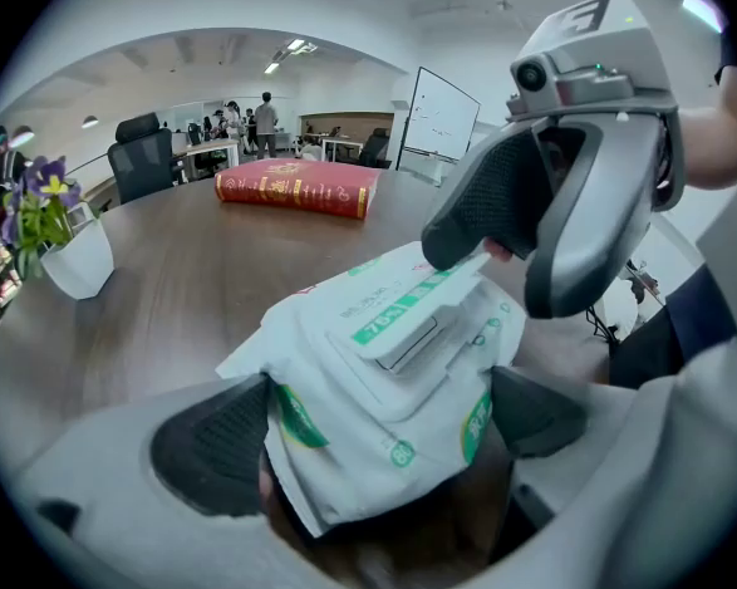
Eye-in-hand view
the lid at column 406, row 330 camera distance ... 3.7in
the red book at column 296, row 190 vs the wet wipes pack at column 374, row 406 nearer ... the wet wipes pack
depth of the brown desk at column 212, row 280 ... 6.0in
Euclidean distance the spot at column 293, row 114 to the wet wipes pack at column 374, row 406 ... 258.8in
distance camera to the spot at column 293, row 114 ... 149.8in
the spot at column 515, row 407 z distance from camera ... 2.3in
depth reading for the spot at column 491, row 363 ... 3.7in
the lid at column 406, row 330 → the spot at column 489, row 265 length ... 8.8in
